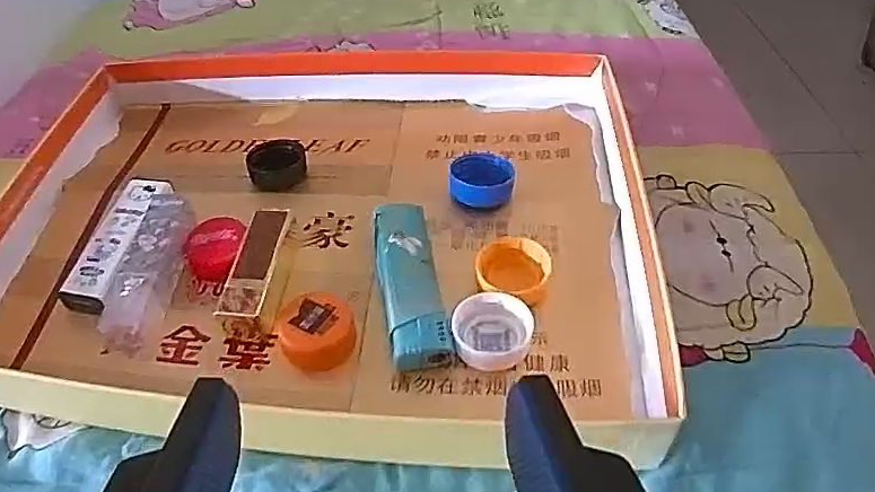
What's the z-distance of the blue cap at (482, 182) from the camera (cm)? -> Depth: 32.6cm.
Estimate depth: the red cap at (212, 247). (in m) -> Roughly 0.294m from the viewpoint.
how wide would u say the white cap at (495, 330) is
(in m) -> It measures about 0.031m.
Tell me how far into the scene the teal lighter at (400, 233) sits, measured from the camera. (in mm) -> Its depth is about 290mm.
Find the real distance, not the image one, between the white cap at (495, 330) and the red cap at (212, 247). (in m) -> The distance is about 0.125m.
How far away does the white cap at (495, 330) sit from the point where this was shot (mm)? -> Its depth is about 256mm.
